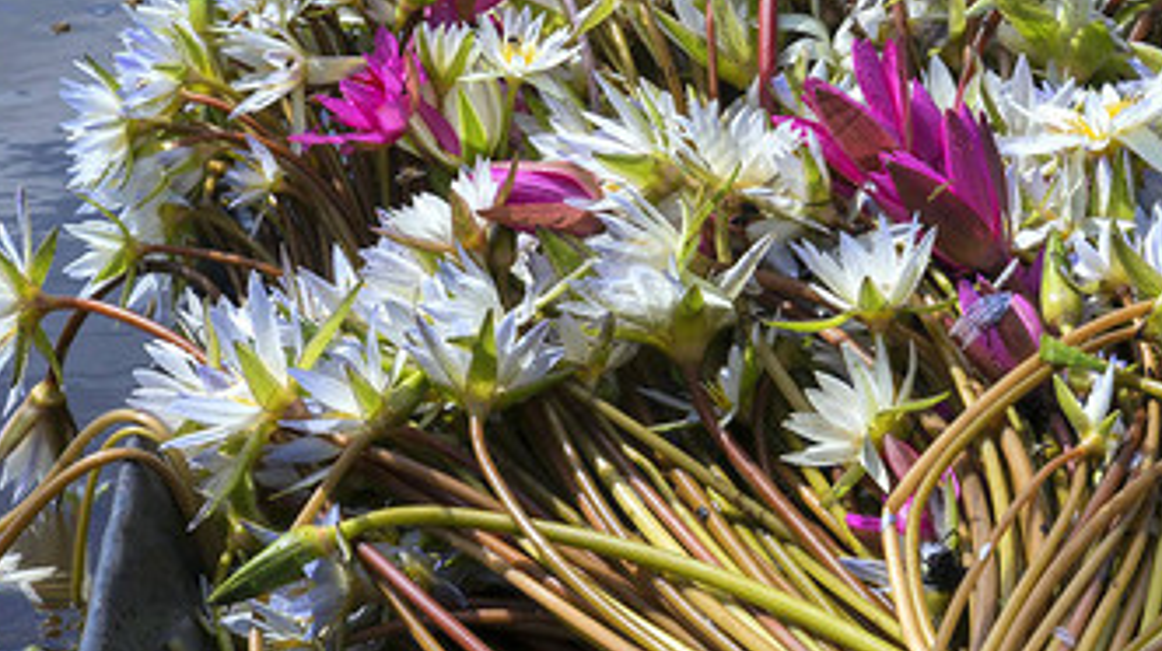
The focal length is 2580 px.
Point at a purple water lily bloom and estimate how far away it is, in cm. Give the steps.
Pixel: (915, 159)
Opposite edges: (813, 78), (1009, 257)
Size in pixels = √((1009 - 813)² + (257 - 78)²) = 265 px
Physical size ≈ 11.8 cm
Distance from the camera = focal length × physical size / size in pixels = 2580 × 11.8 / 265 = 114.9 cm
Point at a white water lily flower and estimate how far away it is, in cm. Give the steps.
Pixel: (659, 278)
Opposite edges: (589, 246), (733, 302)
Size in pixels = √((733 - 589)² + (302 - 246)²) = 155 px
Physical size ≈ 6.6 cm
Distance from the camera = focal length × physical size / size in pixels = 2580 × 6.6 / 155 = 109.9 cm
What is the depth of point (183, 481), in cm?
115.0
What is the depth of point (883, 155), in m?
1.132
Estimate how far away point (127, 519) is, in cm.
112.4
